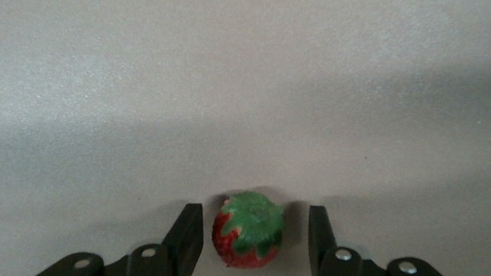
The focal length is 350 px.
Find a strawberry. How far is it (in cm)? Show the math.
Pixel: (248, 230)
Edges: (245, 267), (250, 191)
Span in pixels = sqrt((250 - 245)^2 + (267 - 191)^2) = 76 px
Real span ≈ 3.0 cm
Distance = focal length * real span / span in pixels = 350 * 3.0 / 76 = 13.8 cm
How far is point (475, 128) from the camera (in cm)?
16.3
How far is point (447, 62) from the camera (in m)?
0.162
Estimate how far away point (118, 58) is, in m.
0.162
